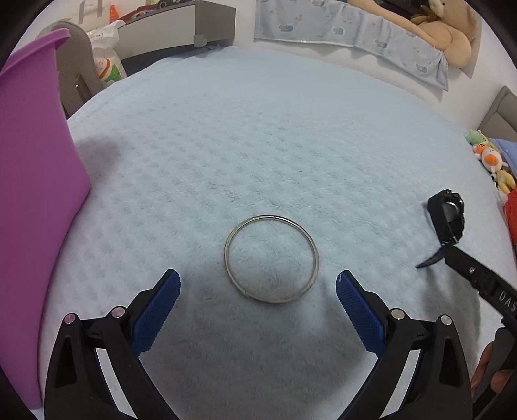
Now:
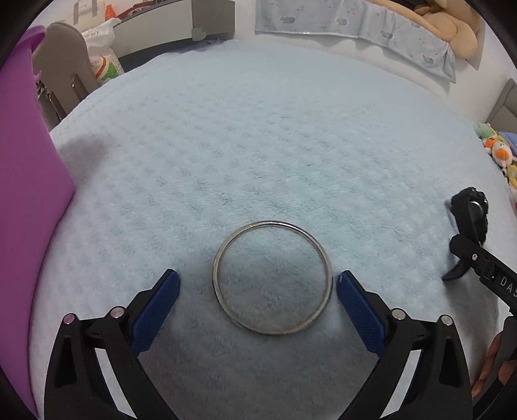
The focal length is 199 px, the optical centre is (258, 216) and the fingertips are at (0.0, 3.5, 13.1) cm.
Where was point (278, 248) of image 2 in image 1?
[276, 236]
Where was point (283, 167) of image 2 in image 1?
[279, 173]
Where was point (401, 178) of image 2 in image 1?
[380, 182]
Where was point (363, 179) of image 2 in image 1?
[346, 183]
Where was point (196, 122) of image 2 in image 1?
[204, 131]
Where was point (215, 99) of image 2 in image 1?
[218, 109]
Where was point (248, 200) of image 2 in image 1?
[251, 199]
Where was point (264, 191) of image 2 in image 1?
[264, 191]
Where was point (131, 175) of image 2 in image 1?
[147, 175]
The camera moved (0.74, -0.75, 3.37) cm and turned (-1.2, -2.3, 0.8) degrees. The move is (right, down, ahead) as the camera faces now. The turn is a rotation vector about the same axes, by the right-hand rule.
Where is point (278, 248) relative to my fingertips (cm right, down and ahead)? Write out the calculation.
Match in image 1: (276, 236)
Lens distortion: small
With the camera's turn undone = (276, 236) rotated by (1.2, 2.3, -0.8) degrees = (284, 232)
Disparity in y = 232 - 248 = -16 px
Pixels from centre = 232 - 216 = 16 px
Depth = (focal length · move down - pixels from centre · move ahead) / disparity = (199 · (-0.75) - 16 · 3.37) / (-16) = (-149.25 - 53.92) / (-16) = -203.17 / (-16) = 12.7 cm
Right of the camera = (x - centre x) · depth / focal length = (278 - 258) · 12.7 / 199 = 1.3 cm
Down from the camera = (y - centre y) · depth / focal length = (248 - 216) · 12.7 / 199 = 2.0 cm
Offset = (right, down, depth) - fingertips = (1.3, 2.0, 12.7) - (0.0, 3.5, 13.1) = (1.3, -1.5, -0.4) cm
Would closing now pinch that exact spot? maybe
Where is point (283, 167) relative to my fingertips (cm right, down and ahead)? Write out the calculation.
Match in image 1: (279, 173)
Lens distortion: small
With the camera's turn undone = (279, 173) rotated by (1.2, 2.3, -0.8) degrees = (287, 168)
Disparity in x = 287 - 283 = 4 px, too small to triangulate
Estimated depth ≈ 16.2 cm
Right of the camera = (x - centre x) · depth / focal length = (283 - 258) · 16.2 / 199 = 2.0 cm
Down from the camera = (y - centre y) · depth / focal length = (167 - 216) · 16.2 / 199 = -4.0 cm
Offset = (right, down, depth) - fingertips = (2.0, -4.0, 16.2) - (0.0, 3.5, 13.1) = (2.0, -7.5, 3.1) cm
Would closing now pinch that exact spot? no
